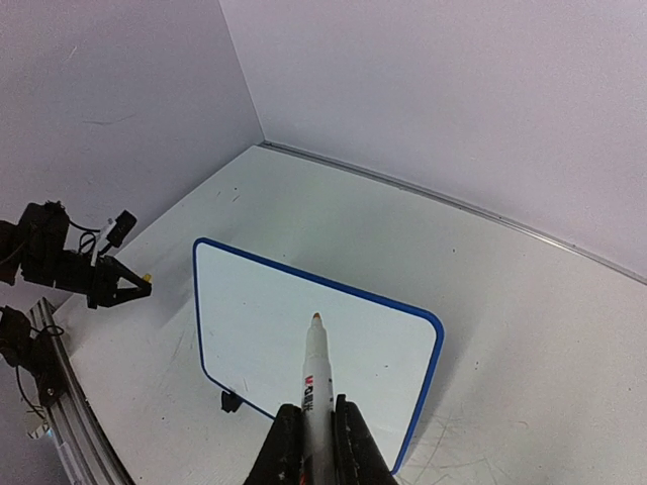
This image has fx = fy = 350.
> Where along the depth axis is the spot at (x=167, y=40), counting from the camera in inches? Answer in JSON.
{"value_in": 26.0}
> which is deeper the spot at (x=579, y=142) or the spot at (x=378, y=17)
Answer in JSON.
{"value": "spot at (x=378, y=17)"}
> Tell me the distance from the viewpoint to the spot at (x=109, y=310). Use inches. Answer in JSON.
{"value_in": 24.7}
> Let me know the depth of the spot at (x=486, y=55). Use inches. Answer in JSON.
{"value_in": 16.3}
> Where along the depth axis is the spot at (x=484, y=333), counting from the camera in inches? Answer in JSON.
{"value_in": 17.2}
